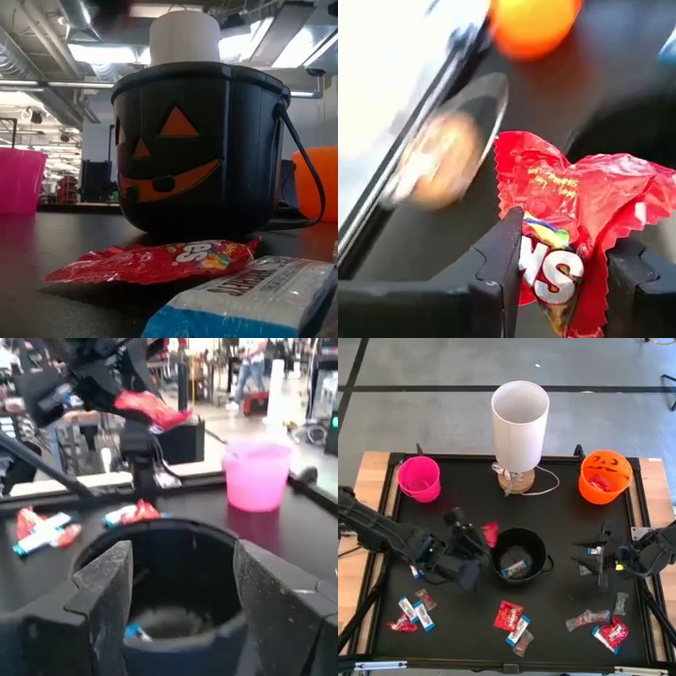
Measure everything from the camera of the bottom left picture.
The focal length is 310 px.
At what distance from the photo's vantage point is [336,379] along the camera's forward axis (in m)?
3.644

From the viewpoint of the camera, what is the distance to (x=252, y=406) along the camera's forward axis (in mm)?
5290

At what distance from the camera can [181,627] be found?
37.3cm

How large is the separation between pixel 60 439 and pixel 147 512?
5.150 feet

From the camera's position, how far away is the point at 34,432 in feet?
6.449

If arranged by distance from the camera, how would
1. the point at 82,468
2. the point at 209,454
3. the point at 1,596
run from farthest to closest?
the point at 209,454 > the point at 82,468 > the point at 1,596

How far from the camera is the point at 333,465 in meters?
3.245

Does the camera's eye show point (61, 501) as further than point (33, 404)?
Yes

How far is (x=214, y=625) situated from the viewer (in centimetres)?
37.0

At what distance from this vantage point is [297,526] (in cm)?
58.9

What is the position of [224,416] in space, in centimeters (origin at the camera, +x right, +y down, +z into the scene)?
(94.8, -157.5, 534.2)

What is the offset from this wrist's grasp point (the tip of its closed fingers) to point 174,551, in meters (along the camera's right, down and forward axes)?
(0.002, 0.036, 0.260)

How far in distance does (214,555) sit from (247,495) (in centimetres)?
31.7

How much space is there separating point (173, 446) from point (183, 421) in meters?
2.551

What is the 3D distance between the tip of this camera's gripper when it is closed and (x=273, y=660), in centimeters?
4.2

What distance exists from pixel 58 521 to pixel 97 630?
0.588m

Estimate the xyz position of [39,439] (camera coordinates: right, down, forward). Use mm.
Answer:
(-874, -457, 2000)

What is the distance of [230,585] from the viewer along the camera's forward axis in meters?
0.335

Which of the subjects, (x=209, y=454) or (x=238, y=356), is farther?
(x=238, y=356)

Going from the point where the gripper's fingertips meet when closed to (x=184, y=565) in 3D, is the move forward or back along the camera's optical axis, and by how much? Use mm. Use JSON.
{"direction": "forward", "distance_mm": 263}

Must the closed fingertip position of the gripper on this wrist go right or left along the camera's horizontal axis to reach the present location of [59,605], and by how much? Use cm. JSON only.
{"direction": "left", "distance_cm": 2.7}

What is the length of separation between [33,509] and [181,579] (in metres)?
0.445

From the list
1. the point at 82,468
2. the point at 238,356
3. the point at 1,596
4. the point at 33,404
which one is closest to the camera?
the point at 33,404

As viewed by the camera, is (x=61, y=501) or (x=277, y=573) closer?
(x=277, y=573)

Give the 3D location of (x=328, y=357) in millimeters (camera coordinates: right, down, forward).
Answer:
(1871, -1764, 3647)

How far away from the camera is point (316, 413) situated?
399.8cm

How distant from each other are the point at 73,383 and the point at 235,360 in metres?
5.759
